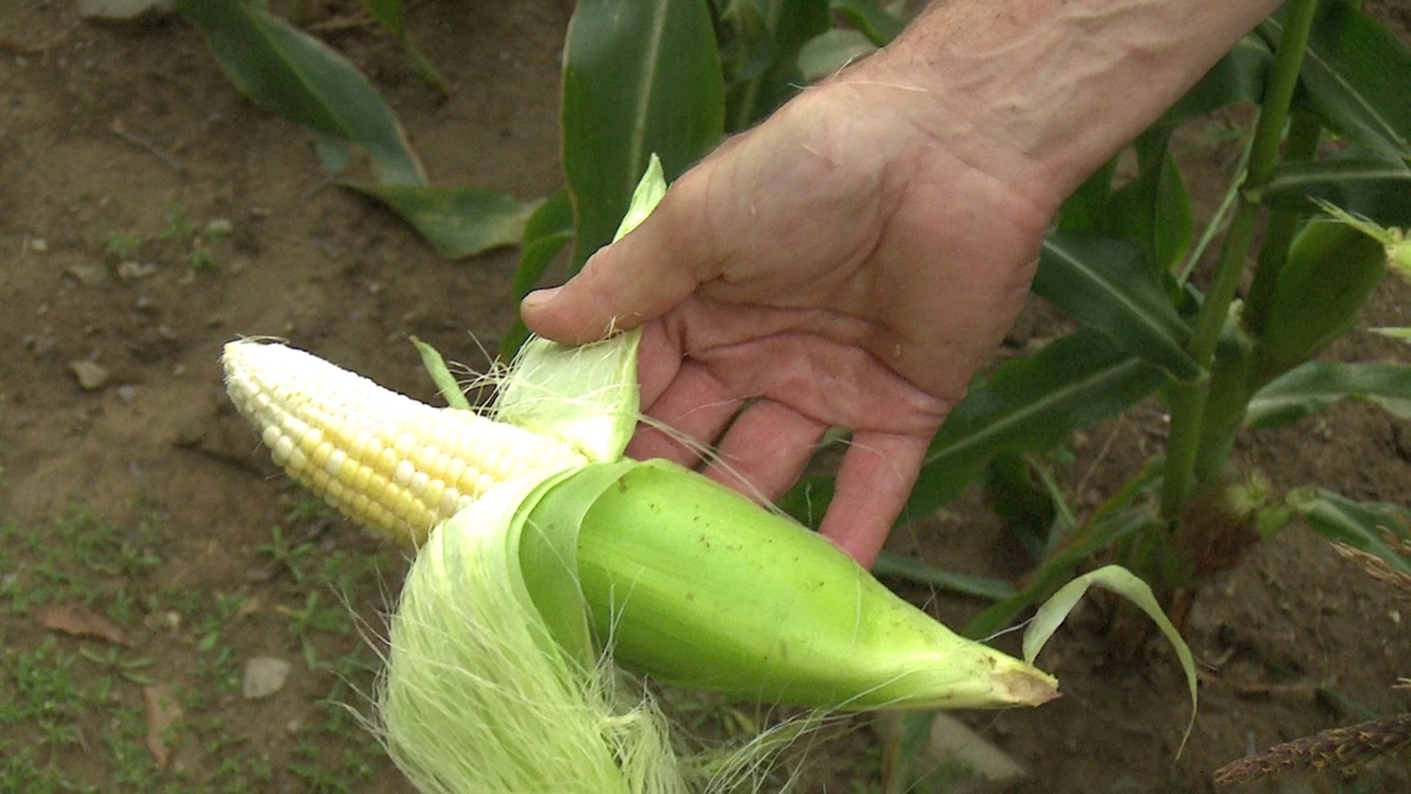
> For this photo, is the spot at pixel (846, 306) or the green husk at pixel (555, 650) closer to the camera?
green husk at pixel (555, 650)
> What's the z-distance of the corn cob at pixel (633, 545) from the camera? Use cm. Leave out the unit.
46.3
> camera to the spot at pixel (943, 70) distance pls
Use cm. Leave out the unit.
51.8
